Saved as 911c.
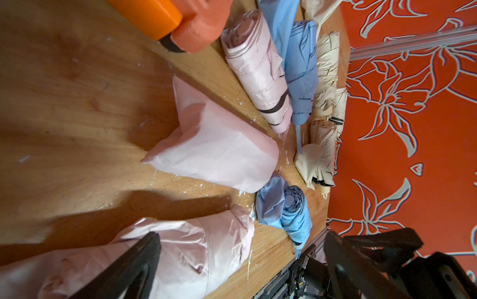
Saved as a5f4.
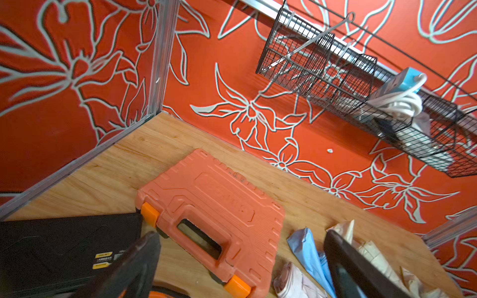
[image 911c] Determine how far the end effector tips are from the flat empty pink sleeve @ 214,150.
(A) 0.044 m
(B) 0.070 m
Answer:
B
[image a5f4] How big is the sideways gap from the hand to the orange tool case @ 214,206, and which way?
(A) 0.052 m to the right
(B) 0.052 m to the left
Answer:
B
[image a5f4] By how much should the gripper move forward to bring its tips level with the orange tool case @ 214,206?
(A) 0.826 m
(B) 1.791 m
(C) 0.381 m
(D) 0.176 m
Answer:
D
